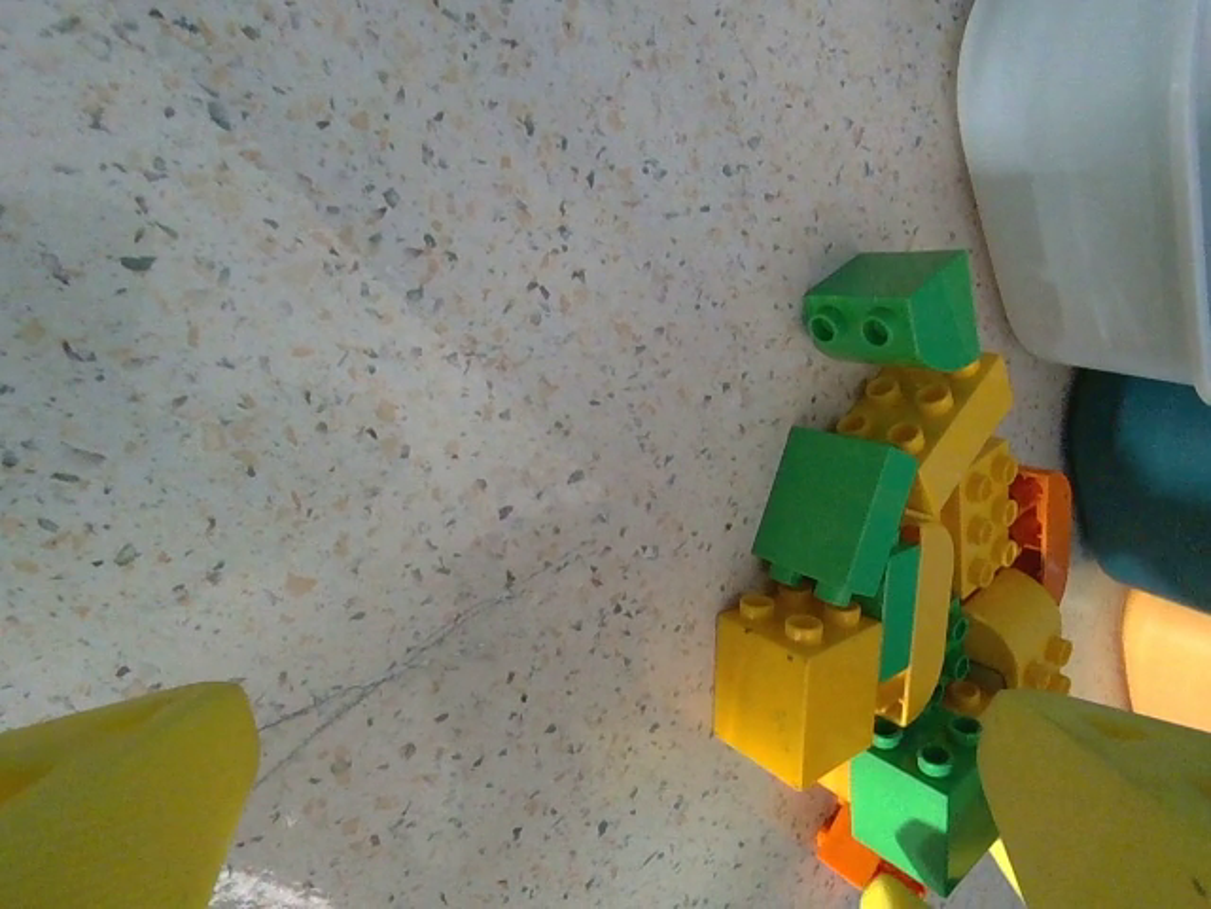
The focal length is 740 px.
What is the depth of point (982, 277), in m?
0.254
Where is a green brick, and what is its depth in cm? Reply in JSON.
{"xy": [894, 605], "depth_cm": 19.9}
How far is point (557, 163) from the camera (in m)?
0.148
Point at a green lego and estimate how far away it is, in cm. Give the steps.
Position in the image: (890, 307)
Edges: (803, 317), (973, 309)
Span in pixels = sqrt((973 - 803)^2 + (317 - 309)^2) = 170 px
Physical span ≈ 4.4 cm
Distance = focal length * physical span / span in pixels = 740 * 4.4 / 170 = 19.2 cm
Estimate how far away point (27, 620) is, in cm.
10.9
